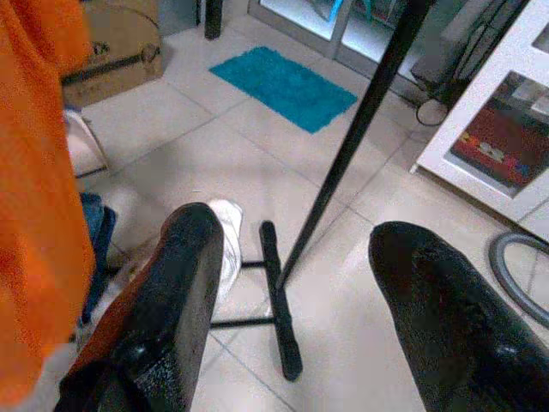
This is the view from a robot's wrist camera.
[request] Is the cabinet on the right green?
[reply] No, the cabinet on the right is white.
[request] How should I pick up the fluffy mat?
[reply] Pinch an edge and lift
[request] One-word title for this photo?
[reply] Indoors
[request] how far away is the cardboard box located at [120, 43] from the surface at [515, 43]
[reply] About 1.044 m, straight-line.
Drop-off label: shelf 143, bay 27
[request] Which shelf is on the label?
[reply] The label says shelf 143.
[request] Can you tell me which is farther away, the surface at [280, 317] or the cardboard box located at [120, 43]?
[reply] The cardboard box located at [120, 43] is further.
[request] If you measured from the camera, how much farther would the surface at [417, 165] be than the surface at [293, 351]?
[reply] My estimate is 0.416 m.
